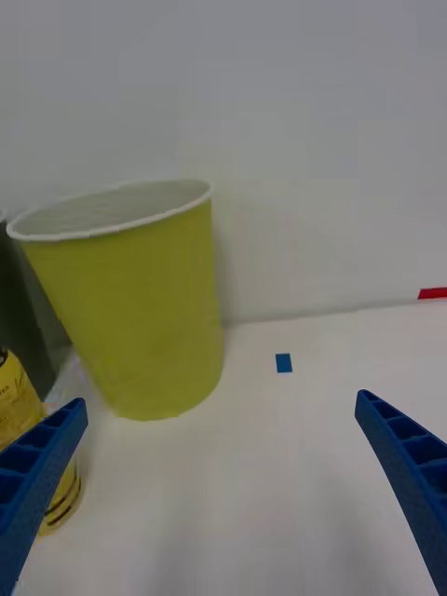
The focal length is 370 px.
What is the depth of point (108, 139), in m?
0.430
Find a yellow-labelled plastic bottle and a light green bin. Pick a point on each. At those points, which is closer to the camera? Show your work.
Yellow-labelled plastic bottle: at (15, 402), depth ≈ 26.1 cm
Light green bin: at (140, 297), depth ≈ 32.5 cm
Comparison: 26.1 < 32.5
Closer: yellow-labelled plastic bottle
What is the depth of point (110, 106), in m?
0.412
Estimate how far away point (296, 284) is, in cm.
53.3
